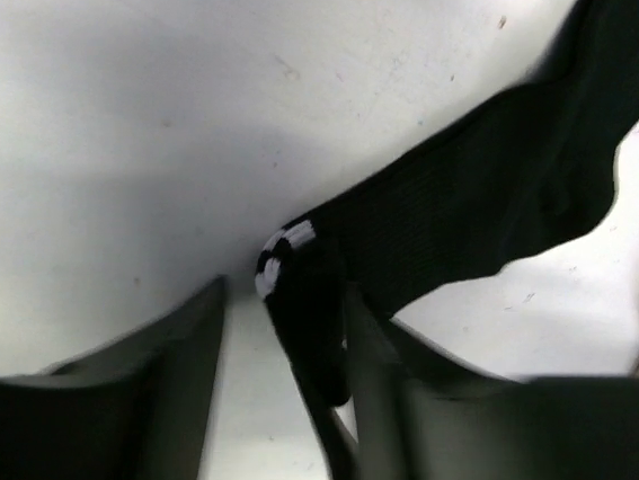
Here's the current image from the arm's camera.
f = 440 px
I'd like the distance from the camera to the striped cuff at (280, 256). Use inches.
Somewhere near 5.9in.

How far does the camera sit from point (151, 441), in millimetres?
The camera is 78mm from point (151, 441).

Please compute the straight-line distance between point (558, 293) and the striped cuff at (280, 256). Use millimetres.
About 209mm apart.

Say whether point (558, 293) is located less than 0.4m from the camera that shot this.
yes

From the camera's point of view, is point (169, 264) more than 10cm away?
yes

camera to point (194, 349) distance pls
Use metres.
0.105m.

